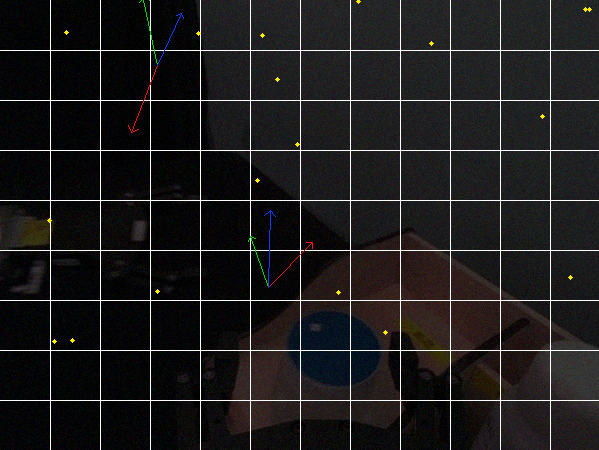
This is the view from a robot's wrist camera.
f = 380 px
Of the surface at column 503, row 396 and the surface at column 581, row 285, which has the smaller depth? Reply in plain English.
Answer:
The surface at column 503, row 396 is the nearer one.
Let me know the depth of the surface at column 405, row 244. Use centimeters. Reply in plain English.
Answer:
Somewhere near 31.6 cm.
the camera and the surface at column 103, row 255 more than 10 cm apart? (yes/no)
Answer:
yes
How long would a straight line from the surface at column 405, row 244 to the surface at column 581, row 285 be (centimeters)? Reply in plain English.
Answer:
Looks like 13.6 cm.
